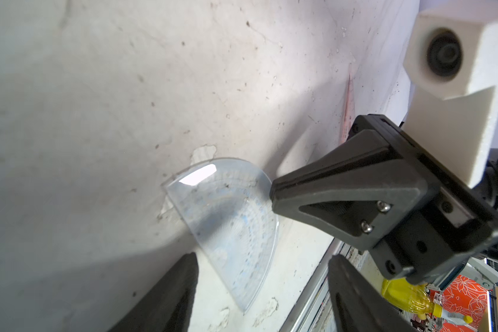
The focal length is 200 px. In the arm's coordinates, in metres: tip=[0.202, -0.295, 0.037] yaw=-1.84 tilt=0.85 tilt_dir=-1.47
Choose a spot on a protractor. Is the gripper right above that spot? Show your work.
Protractor: at (228, 223)
Going straight down, the gripper lands at: (231, 241)
Gap right in the picture ≈ -0.002 m
Gap up in the picture ≈ 0.012 m
Picture right, in the arm's axes = (cos(yaw), sin(yaw)) = (cos(-1.84), sin(-1.84)) = (-0.266, -0.964)
Picture up, in the arm's axes = (-sin(yaw), cos(yaw)) = (0.964, -0.266)
Move = gap right × picture right + gap up × picture up = -0.002 × (-0.266, -0.964) + 0.012 × (0.964, -0.266) = (0.012, -0.001) m
New position = tip + move = (0.202, -0.295) + (0.012, -0.001) = (0.214, -0.296) m
Length of the move = √(0.012² + (-0.001)²) = 0.012 m
Lined up (within 0.02 m)? 0.012 < 0.02, so yes
